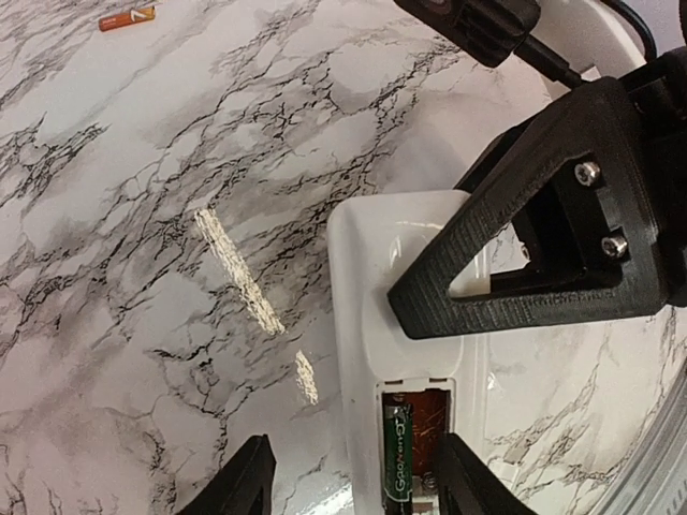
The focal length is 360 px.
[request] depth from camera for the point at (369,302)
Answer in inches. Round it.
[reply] roughly 4 in
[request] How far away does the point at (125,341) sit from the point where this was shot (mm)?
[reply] roughly 149 mm
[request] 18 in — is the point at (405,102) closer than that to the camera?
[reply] yes
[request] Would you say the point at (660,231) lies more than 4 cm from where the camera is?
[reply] yes
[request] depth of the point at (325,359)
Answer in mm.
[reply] roughly 167 mm
